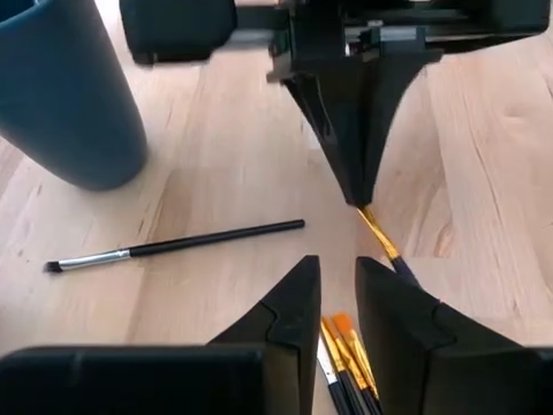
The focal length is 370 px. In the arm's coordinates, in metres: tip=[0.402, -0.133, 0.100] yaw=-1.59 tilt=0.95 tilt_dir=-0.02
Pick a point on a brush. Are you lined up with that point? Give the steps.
Brush: at (54, 266)
Spot straight below the gripper: (324, 358)
Offset right in the picture ≈ -0.159 m
Offset up in the picture ≈ 0.050 m
Picture right, in the arm's axes = (cos(yaw), sin(yaw)) = (cos(-1.59), sin(-1.59)) = (-0.019, -1.000)
Picture up, in the arm's axes = (-sin(yaw), cos(yaw)) = (1.000, -0.019)
Move = offset right × picture right + offset up × picture up = -0.159 × (-0.019, -1.000) + 0.050 × (1.000, -0.019) = (0.053, 0.158) m
Target = tip + move = (0.402, -0.133) + (0.053, 0.158) = (0.455, 0.025) m
Distance to move = √(0.053² + 0.158²) = 0.167 m
Lined up (within 0.02 m)? 0.167 ≥ 0.02, so no
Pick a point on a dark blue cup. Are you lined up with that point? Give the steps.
Dark blue cup: at (29, 70)
Spot straight below the gripper: (324, 358)
Offset right in the picture ≈ -0.131 m
Offset up in the picture ≈ 0.096 m
Picture right, in the arm's axes = (cos(yaw), sin(yaw)) = (cos(-1.59), sin(-1.59)) = (-0.019, -1.000)
Picture up, in the arm's axes = (-sin(yaw), cos(yaw)) = (1.000, -0.019)
Move = offset right × picture right + offset up × picture up = -0.131 × (-0.019, -1.000) + 0.096 × (1.000, -0.019) = (0.098, 0.129) m
Target = tip + move = (0.402, -0.133) + (0.098, 0.129) = (0.500, -0.004) m
Distance to move = √(0.098² + 0.129²) = 0.162 m
Lined up (within 0.02 m)? 0.162 ≥ 0.02, so no
